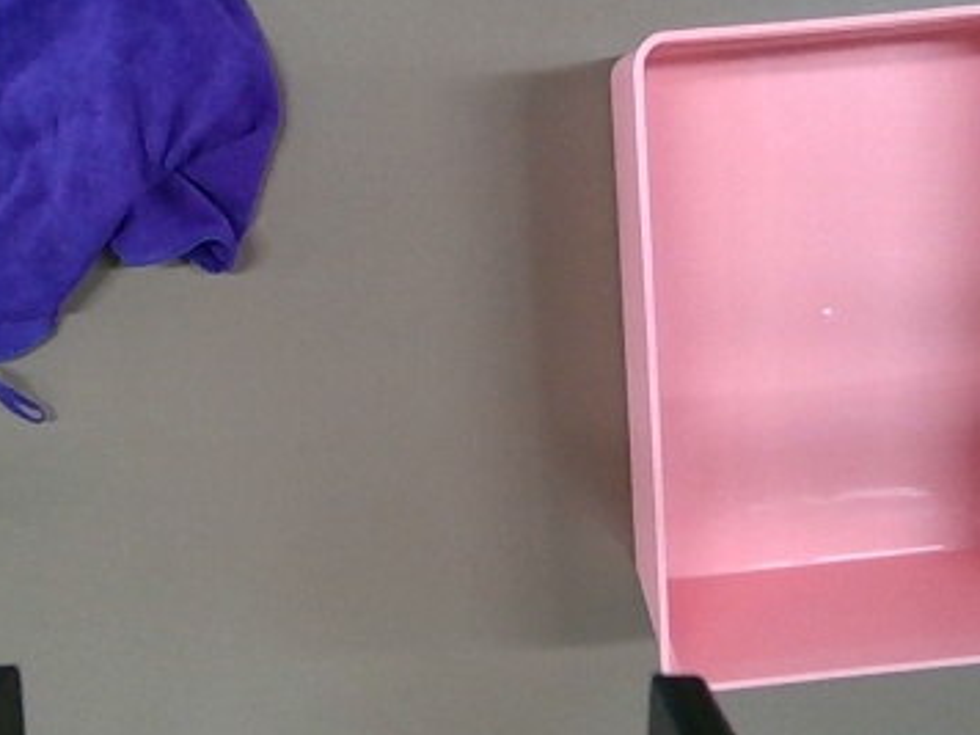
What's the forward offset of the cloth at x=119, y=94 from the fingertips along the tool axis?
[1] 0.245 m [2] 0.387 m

[2] 0.387 m

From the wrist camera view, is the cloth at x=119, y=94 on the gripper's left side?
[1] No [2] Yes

[2] Yes

